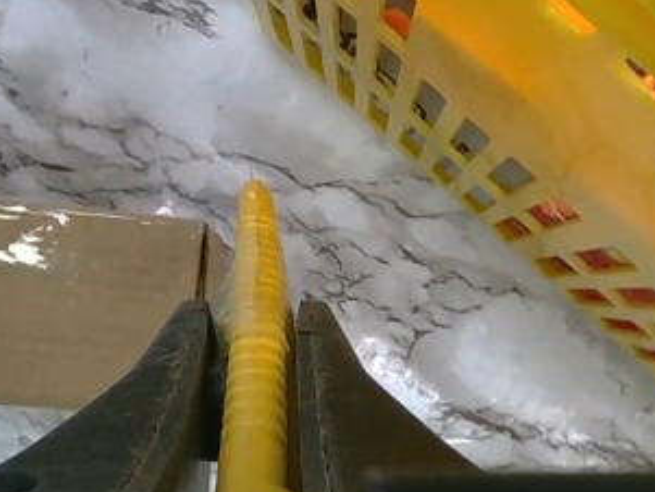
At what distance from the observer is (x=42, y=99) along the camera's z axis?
1.031ft

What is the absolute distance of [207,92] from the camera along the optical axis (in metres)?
0.32

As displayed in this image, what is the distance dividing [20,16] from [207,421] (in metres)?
0.25

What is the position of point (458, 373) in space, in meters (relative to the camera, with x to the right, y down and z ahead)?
(0.047, 0.046, 0.316)

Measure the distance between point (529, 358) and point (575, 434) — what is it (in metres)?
0.03

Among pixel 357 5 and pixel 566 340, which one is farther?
pixel 566 340

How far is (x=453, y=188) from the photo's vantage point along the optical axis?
293mm

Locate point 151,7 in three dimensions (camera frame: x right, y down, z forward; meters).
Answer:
(-0.068, -0.091, 0.322)

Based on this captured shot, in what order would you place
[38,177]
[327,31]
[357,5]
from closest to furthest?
[357,5] → [327,31] → [38,177]

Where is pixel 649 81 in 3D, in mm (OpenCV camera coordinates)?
(49, -25, 132)

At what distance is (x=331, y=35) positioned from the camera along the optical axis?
24.1 cm

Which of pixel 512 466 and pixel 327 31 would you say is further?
pixel 512 466

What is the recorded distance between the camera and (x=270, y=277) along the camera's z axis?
0.483 feet

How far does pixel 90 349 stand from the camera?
214 mm

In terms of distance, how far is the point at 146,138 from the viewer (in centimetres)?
31.6

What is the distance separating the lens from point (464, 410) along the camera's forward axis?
0.32 meters

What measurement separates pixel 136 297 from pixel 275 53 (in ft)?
0.47

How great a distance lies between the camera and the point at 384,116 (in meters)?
0.29

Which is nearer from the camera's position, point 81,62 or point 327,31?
point 327,31

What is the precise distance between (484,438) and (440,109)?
13.5 centimetres

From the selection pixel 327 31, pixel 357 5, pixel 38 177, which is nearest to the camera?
pixel 357 5

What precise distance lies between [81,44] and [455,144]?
0.15m
